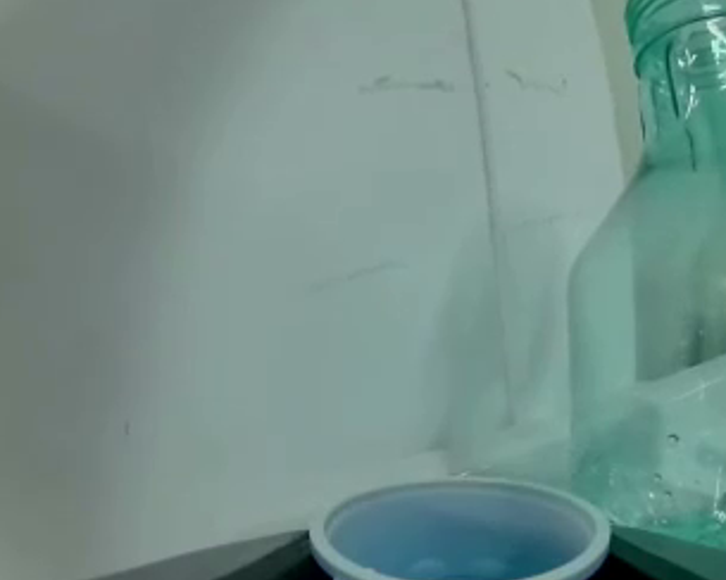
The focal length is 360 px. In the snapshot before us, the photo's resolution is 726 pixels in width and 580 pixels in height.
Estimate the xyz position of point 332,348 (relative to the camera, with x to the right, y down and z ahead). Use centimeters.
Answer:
(-1.6, 2.8, 17.8)

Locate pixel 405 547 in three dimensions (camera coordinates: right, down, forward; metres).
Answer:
(0.009, 0.069, 0.081)

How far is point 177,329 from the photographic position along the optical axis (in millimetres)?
175

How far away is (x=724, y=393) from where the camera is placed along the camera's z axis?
0.168 m

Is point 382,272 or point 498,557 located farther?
point 382,272

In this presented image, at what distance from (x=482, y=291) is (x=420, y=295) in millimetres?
33

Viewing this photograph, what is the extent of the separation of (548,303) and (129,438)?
238 mm

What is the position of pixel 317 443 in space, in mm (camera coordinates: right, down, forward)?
(-26, 78, 177)

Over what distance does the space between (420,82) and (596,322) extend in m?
0.168

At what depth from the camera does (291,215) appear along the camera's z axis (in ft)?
0.585

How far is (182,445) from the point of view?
17.3 centimetres

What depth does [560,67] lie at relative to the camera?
18.4 cm

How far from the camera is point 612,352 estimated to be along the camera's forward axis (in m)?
0.181

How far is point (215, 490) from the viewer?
0.569 feet

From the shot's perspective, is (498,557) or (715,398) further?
(715,398)

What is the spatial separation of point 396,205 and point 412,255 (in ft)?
0.086

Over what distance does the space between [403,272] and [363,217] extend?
33 mm

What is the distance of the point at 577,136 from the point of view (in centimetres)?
18.4

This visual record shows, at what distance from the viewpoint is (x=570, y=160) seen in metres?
0.184

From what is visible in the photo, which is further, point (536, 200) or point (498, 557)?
point (536, 200)
